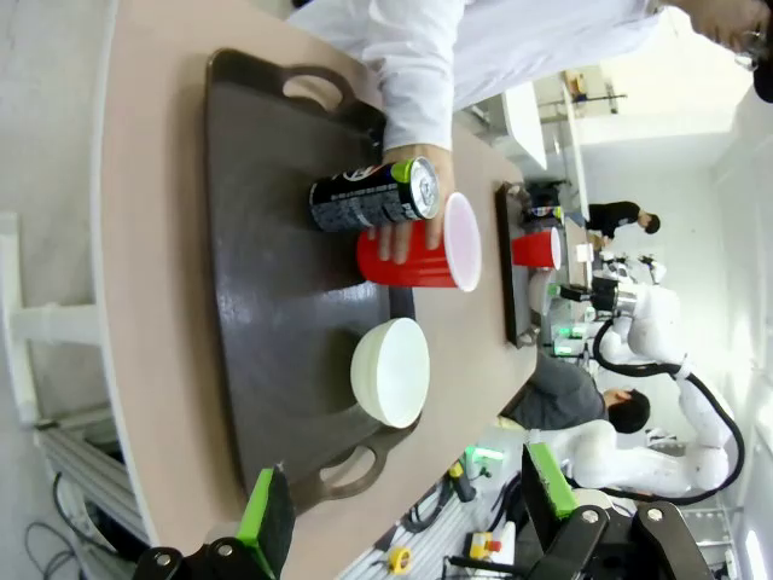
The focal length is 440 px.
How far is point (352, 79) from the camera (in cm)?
48.9
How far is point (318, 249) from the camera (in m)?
0.43
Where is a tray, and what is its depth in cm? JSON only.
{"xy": [296, 305], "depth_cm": 40.1}
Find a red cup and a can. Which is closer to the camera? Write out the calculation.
Red cup: at (535, 250), depth ≈ 86.1 cm
Can: at (375, 196), depth ≈ 36.2 cm
Compare the depths: 36.2 < 86.1
Closer: can
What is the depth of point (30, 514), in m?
0.74
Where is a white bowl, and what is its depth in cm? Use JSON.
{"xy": [390, 363], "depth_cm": 42.1}
